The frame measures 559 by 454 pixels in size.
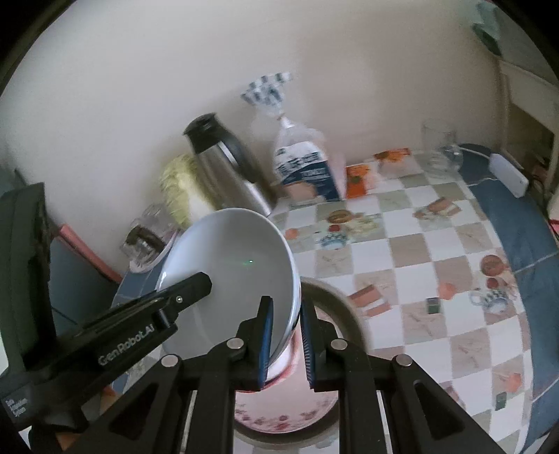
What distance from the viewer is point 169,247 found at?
60.6cm

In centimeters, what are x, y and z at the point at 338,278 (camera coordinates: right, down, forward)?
(8.8, 5.2, 33.7)

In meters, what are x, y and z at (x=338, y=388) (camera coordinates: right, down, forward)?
(0.020, 0.051, 0.063)

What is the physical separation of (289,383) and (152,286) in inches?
19.34

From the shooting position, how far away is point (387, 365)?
2.55 inches

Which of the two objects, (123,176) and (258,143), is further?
(123,176)

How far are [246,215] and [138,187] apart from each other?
0.752 meters

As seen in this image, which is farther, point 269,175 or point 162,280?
point 269,175

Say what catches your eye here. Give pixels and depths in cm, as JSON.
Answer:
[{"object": "flowered plate", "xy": [280, 416], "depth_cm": 20.1}]

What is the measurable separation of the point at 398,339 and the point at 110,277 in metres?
1.825

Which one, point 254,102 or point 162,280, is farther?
point 254,102

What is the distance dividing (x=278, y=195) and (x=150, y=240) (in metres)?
0.414

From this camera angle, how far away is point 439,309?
233 millimetres

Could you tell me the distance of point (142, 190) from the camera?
2.200ft

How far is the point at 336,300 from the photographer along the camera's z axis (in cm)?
25.5

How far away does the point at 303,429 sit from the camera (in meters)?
0.168

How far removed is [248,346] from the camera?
7.6 cm

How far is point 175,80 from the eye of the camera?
371 millimetres
